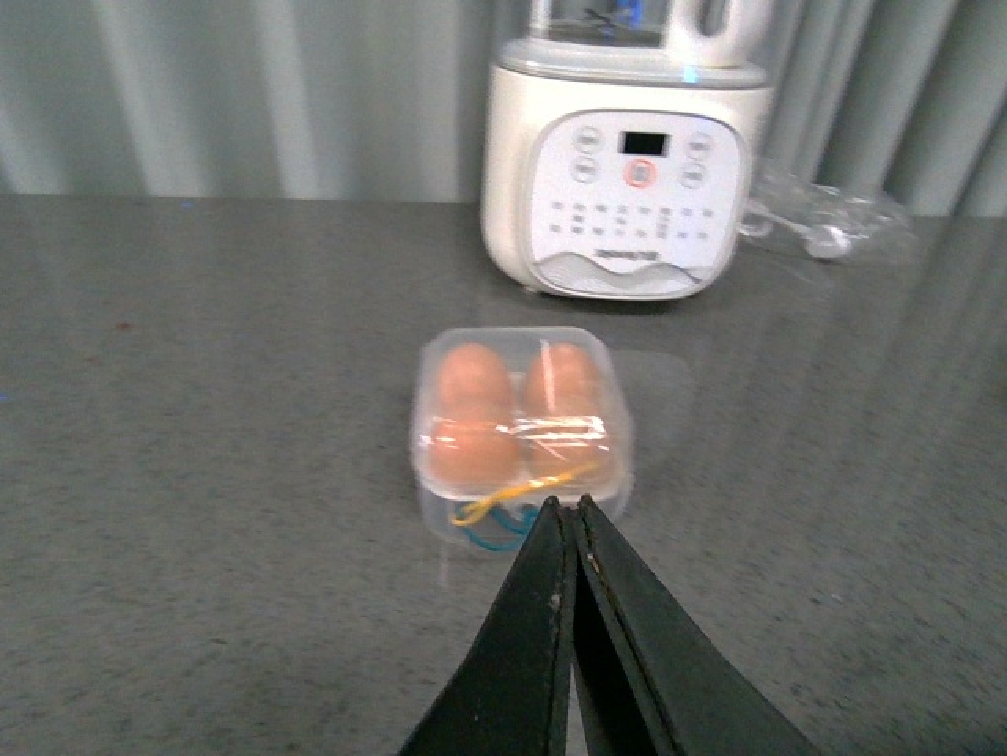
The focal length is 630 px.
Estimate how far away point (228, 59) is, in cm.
62.4
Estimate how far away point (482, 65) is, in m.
0.635
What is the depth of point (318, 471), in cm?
33.2
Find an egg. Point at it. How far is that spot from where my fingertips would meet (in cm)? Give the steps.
Where the fingertips would meet: at (557, 520), depth: about 10.2 cm
Egg: at (474, 377), depth: about 31.1 cm
Ahead = object depth - fingertip depth = 31.1 - 10.2 = 20.9 cm
Right of the fingertips: about -2.3 cm
Down from the fingertips: about -2.6 cm
Total distance = sqrt(ahead^2 + right^2 + down^2) = sqrt(20.9^2 + (-2.3)^2 + (-2.6)^2) = 21.2 cm
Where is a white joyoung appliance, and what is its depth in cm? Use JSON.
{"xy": [627, 114], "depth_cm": 40.3}
